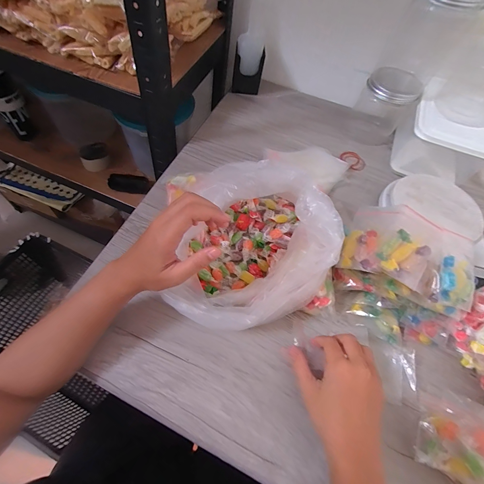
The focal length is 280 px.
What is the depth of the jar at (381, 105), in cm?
50.9
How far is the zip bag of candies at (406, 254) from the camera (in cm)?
32.8
